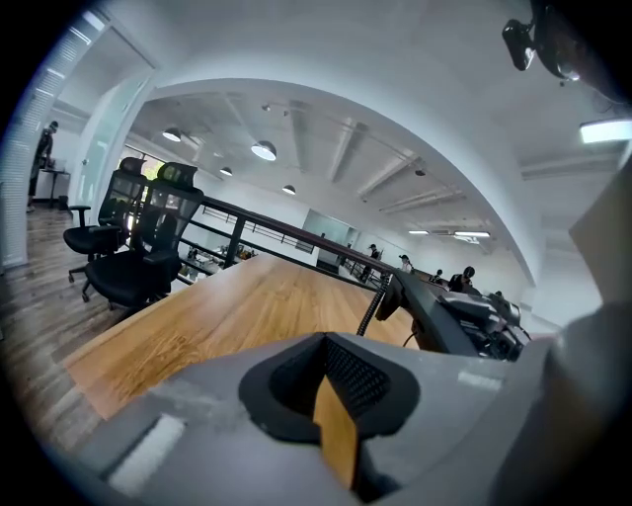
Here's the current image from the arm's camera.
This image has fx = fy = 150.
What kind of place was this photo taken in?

An open indoor office space

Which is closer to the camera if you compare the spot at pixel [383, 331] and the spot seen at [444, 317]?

the spot seen at [444, 317]

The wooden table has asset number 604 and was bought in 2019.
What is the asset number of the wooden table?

The wooden table's asset number is 604.

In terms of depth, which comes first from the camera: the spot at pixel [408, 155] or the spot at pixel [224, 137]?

the spot at pixel [408, 155]

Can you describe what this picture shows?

A fisheye view of a bright office with a wooden tabletop, black chairs by a railing, a few people in the background, and part of a grey device in the foreground.

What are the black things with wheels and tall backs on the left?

They are office chairs.

